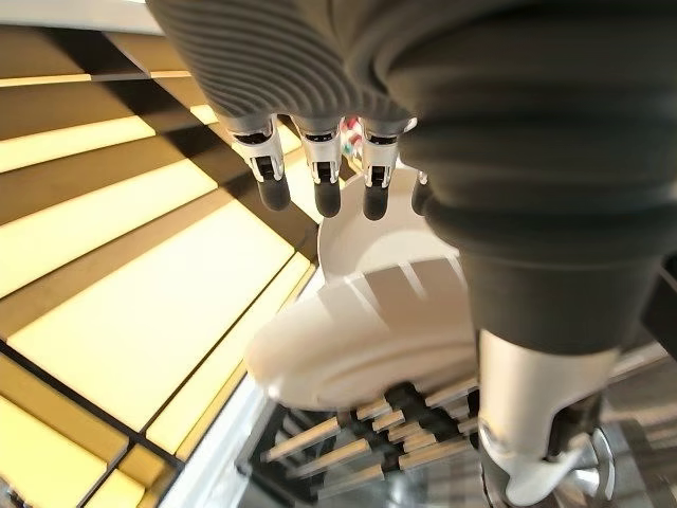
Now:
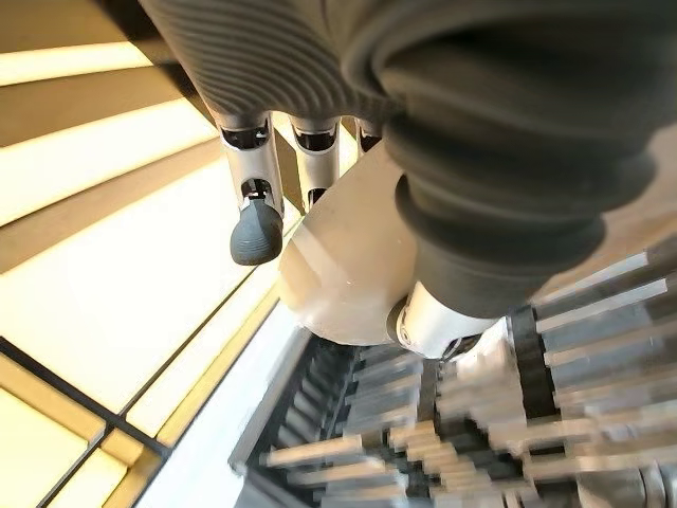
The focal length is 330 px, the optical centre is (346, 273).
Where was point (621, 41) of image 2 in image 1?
on the gripper
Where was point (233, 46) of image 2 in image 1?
on the gripper
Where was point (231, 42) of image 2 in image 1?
on the gripper
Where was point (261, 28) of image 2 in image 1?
on the gripper
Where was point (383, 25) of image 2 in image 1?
on the gripper
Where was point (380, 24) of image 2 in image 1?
on the gripper
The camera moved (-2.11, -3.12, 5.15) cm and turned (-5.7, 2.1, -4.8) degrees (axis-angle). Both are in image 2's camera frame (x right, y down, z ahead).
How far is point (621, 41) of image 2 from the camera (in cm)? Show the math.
Same point in image 1: it moves with the camera, so can't triangulate
Depth ~ 3.9 cm
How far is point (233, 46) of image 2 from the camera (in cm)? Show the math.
Same point in image 1: it moves with the camera, so can't triangulate
Depth ~ 6.5 cm
